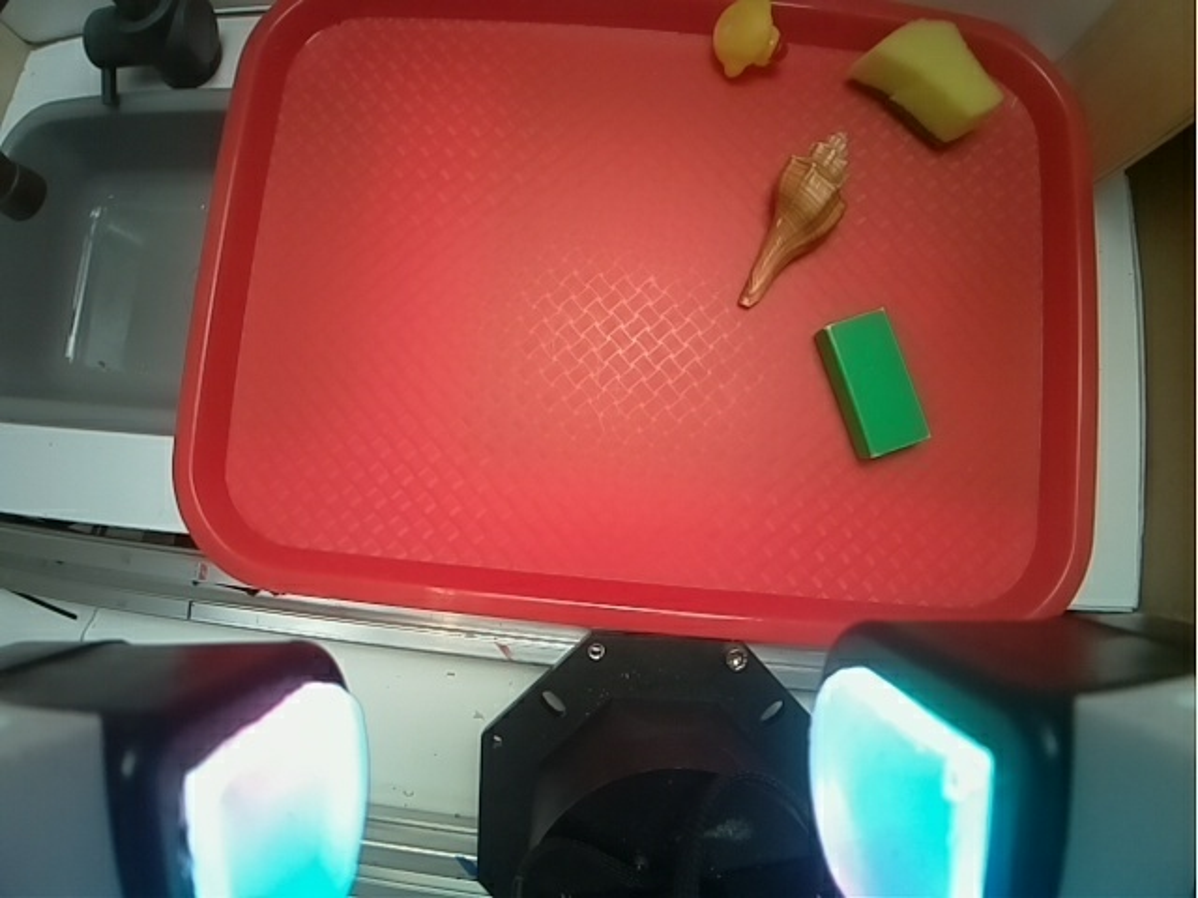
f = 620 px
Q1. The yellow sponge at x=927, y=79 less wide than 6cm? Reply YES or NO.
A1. YES.

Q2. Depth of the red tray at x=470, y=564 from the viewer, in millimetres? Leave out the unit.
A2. 279

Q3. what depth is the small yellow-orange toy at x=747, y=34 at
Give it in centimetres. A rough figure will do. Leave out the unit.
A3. 27

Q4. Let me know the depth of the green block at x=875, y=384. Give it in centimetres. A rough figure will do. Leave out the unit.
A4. 27

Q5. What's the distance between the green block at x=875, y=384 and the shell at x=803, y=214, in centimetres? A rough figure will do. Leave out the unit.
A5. 8

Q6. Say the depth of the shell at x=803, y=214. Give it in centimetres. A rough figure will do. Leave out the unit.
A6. 26

